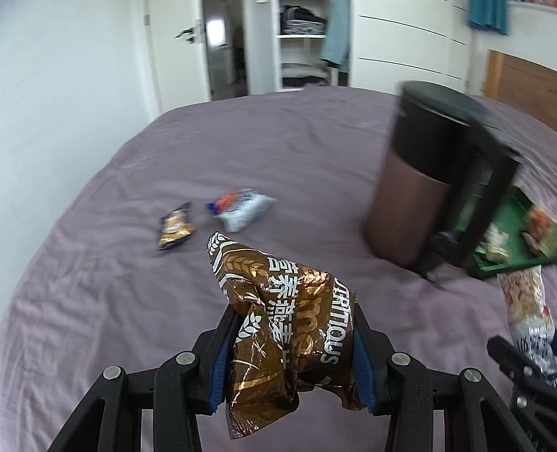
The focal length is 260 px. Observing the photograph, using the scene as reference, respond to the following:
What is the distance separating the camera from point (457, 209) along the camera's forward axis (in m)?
0.226

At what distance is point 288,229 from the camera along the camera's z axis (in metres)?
0.355

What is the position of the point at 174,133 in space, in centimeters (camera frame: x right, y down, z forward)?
(-33.7, -30.2, 74.2)

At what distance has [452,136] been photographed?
0.605 ft

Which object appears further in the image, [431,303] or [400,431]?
[431,303]

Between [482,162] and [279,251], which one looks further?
[279,251]

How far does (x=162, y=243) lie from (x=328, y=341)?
0.306 metres

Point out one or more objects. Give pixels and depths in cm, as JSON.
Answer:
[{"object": "brown packet", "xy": [286, 317], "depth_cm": 9.3}]

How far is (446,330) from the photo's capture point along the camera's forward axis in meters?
0.216

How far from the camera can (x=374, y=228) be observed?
1.101ft

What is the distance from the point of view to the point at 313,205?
395 mm

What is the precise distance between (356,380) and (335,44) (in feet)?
5.264

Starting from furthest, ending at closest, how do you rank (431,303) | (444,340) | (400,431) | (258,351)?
1. (431,303)
2. (444,340)
3. (258,351)
4. (400,431)

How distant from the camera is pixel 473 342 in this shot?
0.196 metres

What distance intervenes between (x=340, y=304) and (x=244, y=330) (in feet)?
0.126

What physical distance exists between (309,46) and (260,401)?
1.739 m

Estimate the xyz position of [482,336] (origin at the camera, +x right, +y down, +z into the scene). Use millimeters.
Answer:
(227, 120, 198)

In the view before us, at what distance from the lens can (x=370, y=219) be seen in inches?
13.78
